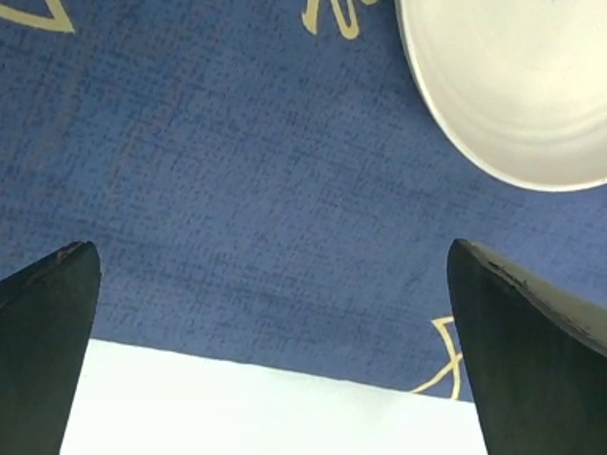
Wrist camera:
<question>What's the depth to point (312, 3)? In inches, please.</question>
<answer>around 8.0 in</answer>
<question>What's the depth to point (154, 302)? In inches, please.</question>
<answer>around 9.1 in</answer>
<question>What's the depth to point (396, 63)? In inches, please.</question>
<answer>around 8.9 in</answer>
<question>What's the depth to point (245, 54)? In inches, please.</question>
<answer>around 8.0 in</answer>
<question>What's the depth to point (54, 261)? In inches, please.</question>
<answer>around 5.0 in</answer>
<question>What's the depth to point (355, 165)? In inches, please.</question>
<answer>around 9.5 in</answer>
